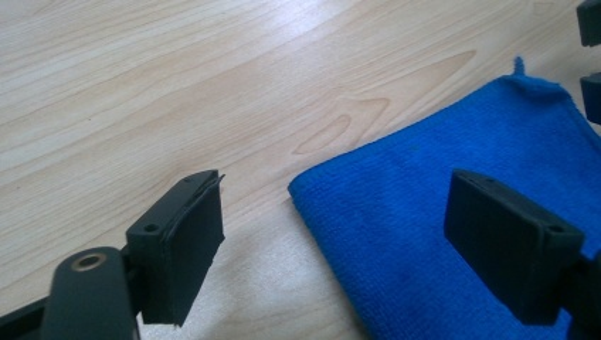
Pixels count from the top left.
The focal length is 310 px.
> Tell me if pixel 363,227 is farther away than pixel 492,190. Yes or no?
Yes
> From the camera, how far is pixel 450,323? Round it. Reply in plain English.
It's about 12 cm away.
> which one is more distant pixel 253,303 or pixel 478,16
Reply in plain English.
That's pixel 478,16.
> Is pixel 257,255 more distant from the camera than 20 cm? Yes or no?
No
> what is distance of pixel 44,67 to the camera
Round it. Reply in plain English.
It's 17 cm away.
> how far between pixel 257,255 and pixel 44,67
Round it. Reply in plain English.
~16 cm
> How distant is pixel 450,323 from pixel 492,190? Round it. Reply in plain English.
Somewhere around 7 cm.
